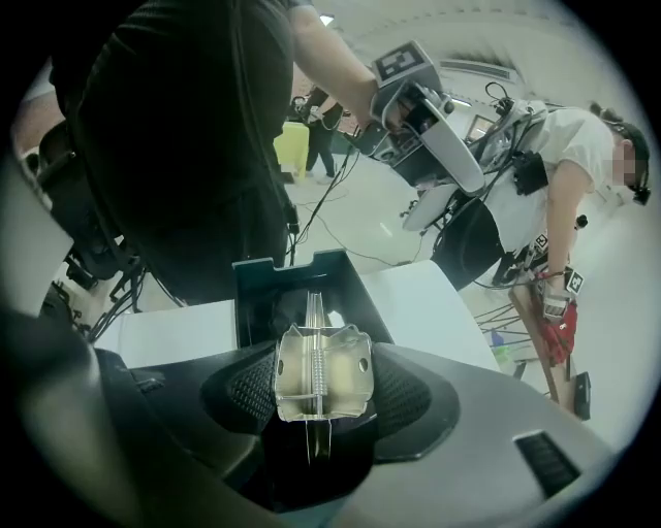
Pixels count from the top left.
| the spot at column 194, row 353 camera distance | 6 in. |
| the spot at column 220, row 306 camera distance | 7 in. |
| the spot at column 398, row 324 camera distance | 9 in. |
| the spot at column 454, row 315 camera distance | 10 in. |
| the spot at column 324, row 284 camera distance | 9 in. |
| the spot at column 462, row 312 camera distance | 10 in. |
